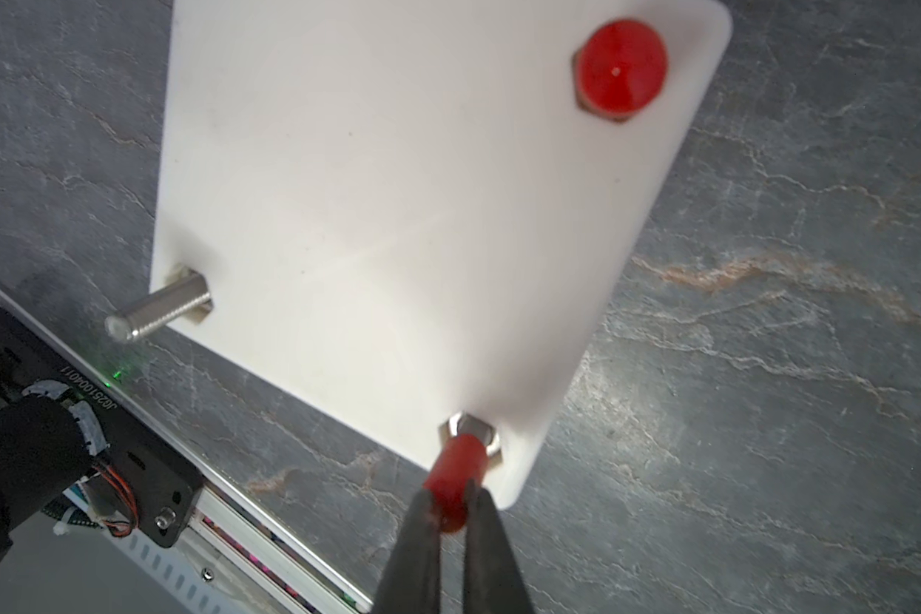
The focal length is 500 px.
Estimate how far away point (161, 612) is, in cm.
37.6
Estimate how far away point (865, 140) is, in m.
0.166
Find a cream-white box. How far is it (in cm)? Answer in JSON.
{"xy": [387, 154], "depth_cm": 10.1}
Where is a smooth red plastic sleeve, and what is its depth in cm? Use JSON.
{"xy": [459, 461], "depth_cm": 10.3}
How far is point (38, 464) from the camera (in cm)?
29.5
